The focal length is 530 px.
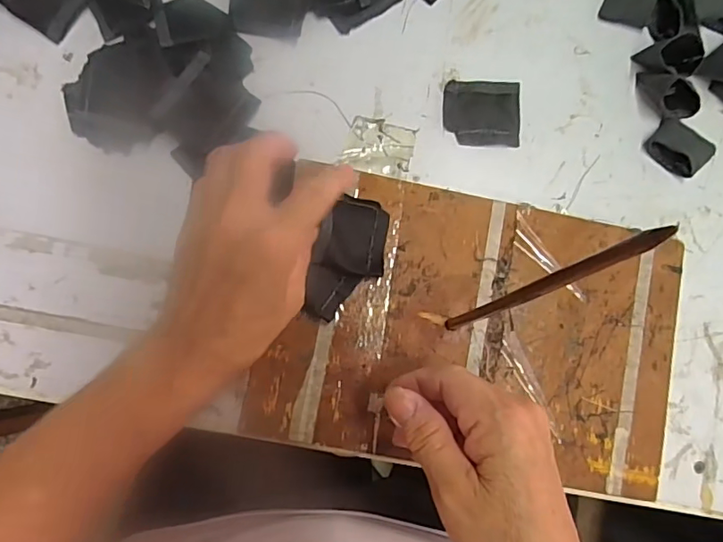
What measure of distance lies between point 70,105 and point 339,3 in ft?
0.64

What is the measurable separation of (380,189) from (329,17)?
132mm

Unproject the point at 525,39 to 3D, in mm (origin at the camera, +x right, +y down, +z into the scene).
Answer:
(121, -170, 388)

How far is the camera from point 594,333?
1.133 ft

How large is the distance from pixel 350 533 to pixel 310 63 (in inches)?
12.24

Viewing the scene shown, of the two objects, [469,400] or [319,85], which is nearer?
[469,400]

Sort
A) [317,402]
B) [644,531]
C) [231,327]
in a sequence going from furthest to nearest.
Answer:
1. [644,531]
2. [317,402]
3. [231,327]

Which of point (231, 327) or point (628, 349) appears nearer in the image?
point (231, 327)

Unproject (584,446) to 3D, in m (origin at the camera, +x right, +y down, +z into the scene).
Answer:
(0.145, 0.114, 0.335)

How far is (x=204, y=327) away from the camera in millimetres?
259

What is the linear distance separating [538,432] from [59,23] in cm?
38.7

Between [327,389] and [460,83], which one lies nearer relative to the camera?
[327,389]

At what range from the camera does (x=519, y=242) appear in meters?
0.35

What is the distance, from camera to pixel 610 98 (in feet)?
1.26

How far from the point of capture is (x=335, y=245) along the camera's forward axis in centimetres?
33.0

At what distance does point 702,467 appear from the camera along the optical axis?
34.8 cm

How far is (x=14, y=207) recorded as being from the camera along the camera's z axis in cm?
35.2

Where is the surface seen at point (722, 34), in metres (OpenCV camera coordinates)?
(0.276, -0.180, 0.394)

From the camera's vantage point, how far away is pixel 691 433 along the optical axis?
0.35 metres

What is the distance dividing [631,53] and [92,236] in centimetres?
40.3

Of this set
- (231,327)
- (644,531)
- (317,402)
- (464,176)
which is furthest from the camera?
(644,531)

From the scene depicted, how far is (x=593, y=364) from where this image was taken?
343 mm

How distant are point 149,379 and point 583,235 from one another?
283 millimetres
